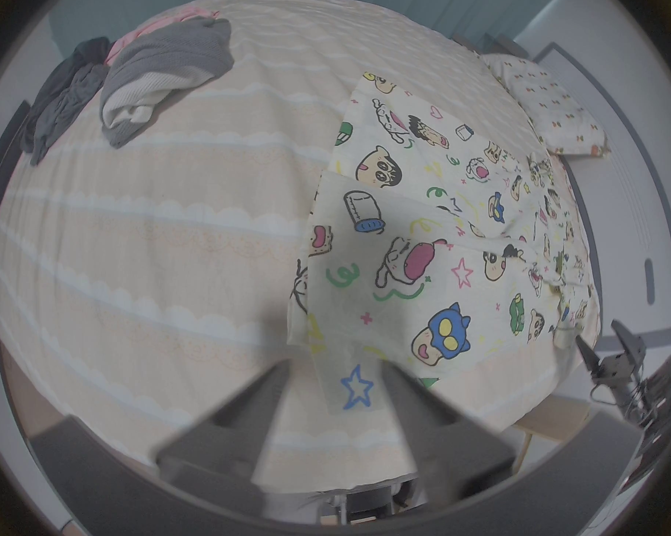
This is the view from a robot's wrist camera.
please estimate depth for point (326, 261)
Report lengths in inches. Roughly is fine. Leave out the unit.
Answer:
5
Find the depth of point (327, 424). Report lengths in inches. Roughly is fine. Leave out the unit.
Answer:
5
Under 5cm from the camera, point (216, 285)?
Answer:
no
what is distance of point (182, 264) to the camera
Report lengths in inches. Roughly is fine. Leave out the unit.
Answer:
4
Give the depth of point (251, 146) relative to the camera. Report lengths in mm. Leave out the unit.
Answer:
139
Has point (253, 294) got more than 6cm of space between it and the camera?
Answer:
yes
